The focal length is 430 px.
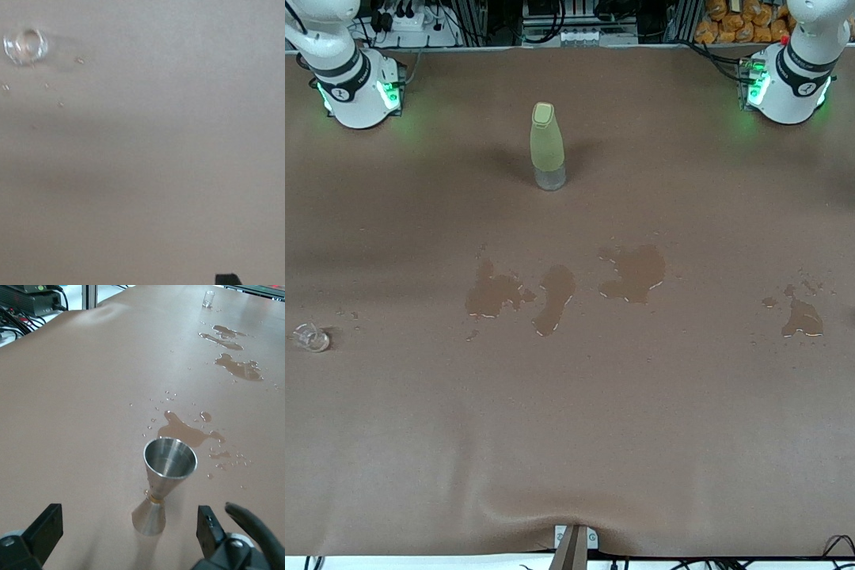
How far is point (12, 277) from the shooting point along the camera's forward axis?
2.174 ft

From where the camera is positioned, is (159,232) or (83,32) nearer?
(83,32)

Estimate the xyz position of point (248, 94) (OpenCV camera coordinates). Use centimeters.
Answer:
(15.3, -7.0, 62.1)

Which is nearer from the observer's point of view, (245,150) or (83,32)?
(83,32)

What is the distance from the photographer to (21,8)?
58.5 centimetres

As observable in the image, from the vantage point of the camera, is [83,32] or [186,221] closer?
[83,32]

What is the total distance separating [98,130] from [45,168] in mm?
97

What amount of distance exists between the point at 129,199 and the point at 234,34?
284 millimetres

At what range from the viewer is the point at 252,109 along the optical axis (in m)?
0.626

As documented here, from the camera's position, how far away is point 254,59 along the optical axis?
0.612 metres

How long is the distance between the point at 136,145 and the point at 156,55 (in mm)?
134

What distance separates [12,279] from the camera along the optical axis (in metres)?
0.663

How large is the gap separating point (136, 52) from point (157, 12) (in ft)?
0.204

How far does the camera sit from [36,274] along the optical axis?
663 millimetres

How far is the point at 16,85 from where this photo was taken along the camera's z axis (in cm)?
60.6

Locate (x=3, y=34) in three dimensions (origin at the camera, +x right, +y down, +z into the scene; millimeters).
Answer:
(-198, -155, 591)

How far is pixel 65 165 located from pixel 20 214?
0.105 metres

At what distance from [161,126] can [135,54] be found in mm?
112

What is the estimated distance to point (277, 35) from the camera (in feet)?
1.991

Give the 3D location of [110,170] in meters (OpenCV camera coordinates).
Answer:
(-0.049, 0.041, 0.636)

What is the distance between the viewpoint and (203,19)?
599 millimetres
